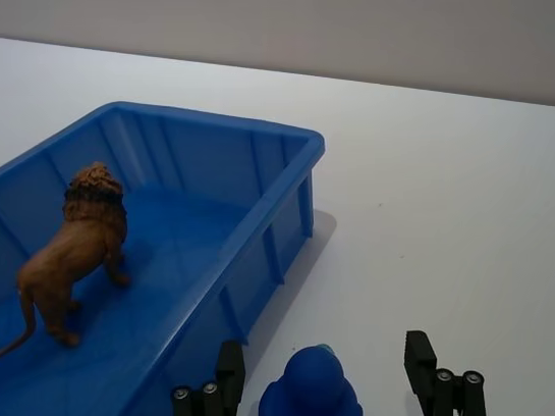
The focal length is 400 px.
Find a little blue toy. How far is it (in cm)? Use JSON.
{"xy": [311, 399], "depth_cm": 16.6}
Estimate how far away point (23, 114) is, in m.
0.459
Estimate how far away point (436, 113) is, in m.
0.405
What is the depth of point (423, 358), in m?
0.158
